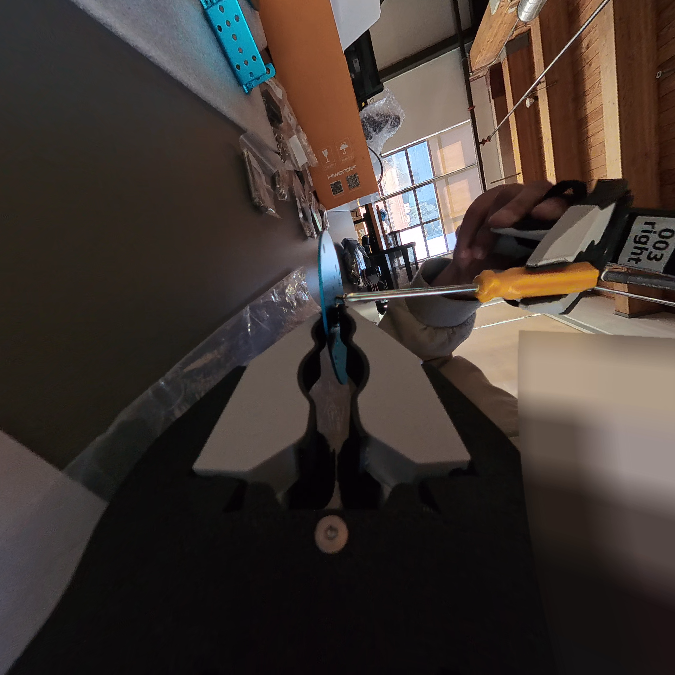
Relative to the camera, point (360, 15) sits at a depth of 56 centimetres.
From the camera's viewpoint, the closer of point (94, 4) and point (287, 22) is point (94, 4).
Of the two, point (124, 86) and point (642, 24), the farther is point (642, 24).
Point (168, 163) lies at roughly 13 centimetres from the camera.
